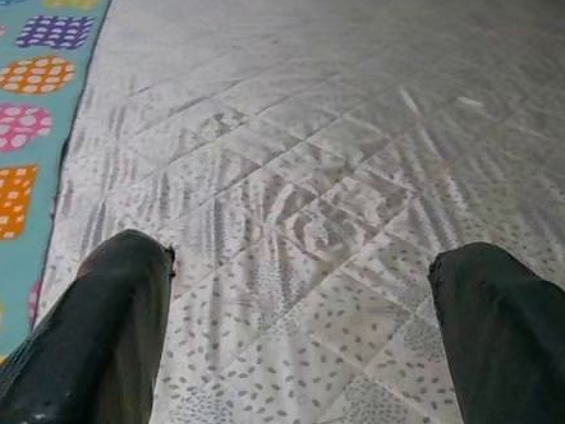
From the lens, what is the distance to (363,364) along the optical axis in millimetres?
485

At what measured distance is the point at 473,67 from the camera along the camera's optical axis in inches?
39.04

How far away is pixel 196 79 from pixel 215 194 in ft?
0.971

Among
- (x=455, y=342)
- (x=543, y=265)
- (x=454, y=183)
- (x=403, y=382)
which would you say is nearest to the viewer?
(x=455, y=342)

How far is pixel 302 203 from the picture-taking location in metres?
0.652

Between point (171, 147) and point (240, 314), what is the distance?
0.298 meters

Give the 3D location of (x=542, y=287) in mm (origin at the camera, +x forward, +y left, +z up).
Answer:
(78, -38, -11)

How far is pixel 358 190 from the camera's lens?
0.681 metres

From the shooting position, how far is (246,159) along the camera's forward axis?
713mm

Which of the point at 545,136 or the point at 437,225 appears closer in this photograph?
the point at 437,225

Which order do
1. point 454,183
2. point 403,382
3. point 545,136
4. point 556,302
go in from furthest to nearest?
point 545,136 > point 454,183 > point 403,382 > point 556,302

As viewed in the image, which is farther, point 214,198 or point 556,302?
point 214,198

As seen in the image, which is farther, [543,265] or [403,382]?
[543,265]

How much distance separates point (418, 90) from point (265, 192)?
0.391 metres

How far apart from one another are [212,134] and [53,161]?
21.7cm

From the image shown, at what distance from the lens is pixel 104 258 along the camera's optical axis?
0.263ft

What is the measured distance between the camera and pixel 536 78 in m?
0.983

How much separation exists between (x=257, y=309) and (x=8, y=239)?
0.284 meters

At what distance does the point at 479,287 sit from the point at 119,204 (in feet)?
1.913

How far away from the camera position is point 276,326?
50.9cm

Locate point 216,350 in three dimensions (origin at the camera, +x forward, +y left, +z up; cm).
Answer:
(48.0, 6.2, -12.9)

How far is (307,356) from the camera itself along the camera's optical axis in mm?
485

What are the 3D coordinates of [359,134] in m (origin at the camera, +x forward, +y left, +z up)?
(0.782, -0.112, 0.113)
